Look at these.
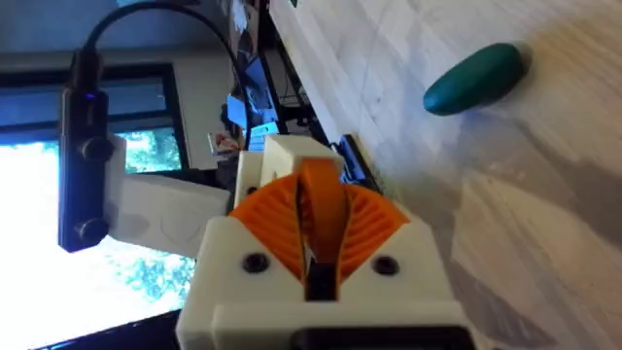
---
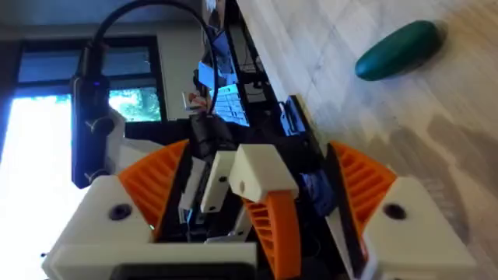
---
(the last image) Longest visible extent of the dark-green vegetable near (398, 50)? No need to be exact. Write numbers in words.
Eight centimetres.

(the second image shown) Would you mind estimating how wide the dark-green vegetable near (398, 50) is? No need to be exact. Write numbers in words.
Four centimetres.

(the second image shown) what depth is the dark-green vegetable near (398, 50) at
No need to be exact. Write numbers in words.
Twenty-four centimetres.

